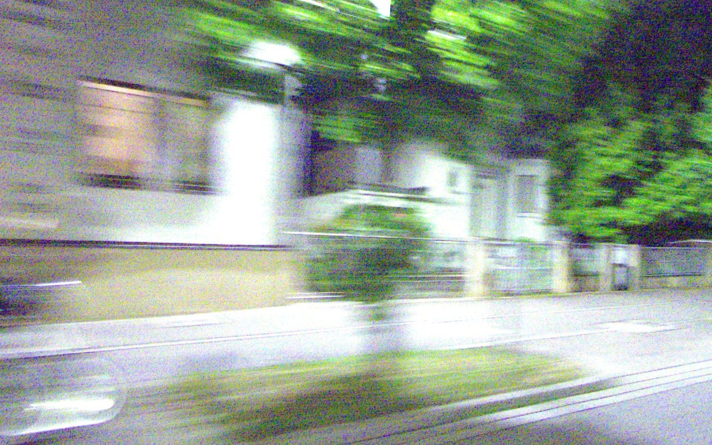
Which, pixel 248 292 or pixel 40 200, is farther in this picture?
pixel 248 292

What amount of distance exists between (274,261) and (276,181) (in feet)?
4.32

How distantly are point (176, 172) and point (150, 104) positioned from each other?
42.2 inches

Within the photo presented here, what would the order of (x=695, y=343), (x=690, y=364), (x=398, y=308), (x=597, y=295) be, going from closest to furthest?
(x=398, y=308)
(x=690, y=364)
(x=695, y=343)
(x=597, y=295)

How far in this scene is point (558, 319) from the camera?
888 centimetres

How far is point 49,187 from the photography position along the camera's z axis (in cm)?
707

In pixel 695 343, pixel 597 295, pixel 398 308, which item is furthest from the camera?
pixel 597 295

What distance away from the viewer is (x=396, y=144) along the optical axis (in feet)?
17.1

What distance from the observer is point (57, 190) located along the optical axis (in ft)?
23.5

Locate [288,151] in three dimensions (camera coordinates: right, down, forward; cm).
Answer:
(-118, -118, 907)

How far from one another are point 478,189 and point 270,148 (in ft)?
38.1

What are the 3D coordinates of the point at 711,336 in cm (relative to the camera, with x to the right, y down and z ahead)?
(537, 166, 813)

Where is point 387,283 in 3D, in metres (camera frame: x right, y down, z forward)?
(0.27, 0.52, 4.65)

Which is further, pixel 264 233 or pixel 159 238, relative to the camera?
pixel 264 233

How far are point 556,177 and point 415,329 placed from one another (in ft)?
40.5

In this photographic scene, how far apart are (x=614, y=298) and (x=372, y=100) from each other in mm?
9148

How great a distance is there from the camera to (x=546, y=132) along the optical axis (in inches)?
693

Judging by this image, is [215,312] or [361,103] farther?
[215,312]

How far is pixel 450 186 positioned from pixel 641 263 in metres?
6.09

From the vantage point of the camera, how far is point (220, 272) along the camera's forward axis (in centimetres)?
836

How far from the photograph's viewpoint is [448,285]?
11.4 m

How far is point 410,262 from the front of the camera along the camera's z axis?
16.2 ft

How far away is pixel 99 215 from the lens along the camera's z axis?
747 centimetres
